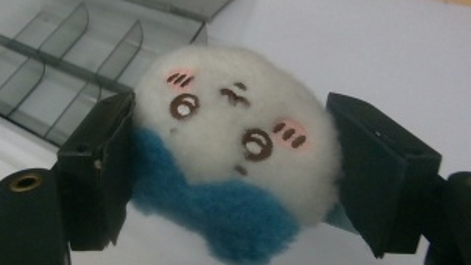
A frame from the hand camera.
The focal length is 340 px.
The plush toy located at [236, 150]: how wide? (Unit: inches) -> approximately 2.1 inches
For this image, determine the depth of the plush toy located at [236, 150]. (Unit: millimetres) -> approximately 71 millimetres
